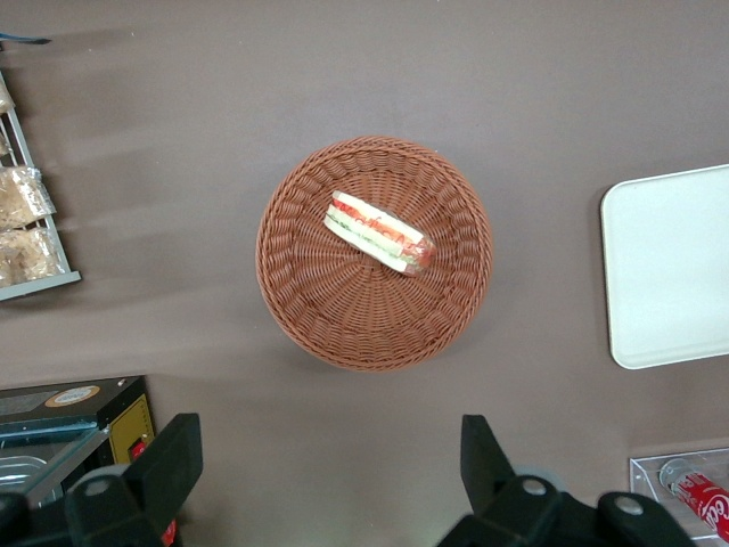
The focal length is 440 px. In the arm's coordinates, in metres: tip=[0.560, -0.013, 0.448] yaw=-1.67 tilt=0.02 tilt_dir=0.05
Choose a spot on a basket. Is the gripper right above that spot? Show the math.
Basket: pixel (368, 318)
Spot straight below the gripper: (357, 270)
Gap right in the image ≈ 0.015 m
Gap up in the image ≈ -0.066 m
Image right, in the arm's axes = (cos(yaw), sin(yaw)) = (cos(-1.67), sin(-1.67)) = (-0.099, -0.995)
Image up, in the arm's axes = (-sin(yaw), cos(yaw)) = (0.995, -0.099)
Move = gap right * image right + gap up * image up = 0.015 * (-0.099, -0.995) + (-0.066) * (0.995, -0.099) = (-0.067, -0.008) m
Goal = tip + move = (0.560, -0.013) + (-0.067, -0.008) = (0.493, -0.021) m
Length of the move = sqrt((-0.067)^2 + (-0.008)^2) = 0.067 m
Lined up (within 0.02 m)? 0.067 >= 0.02, so no
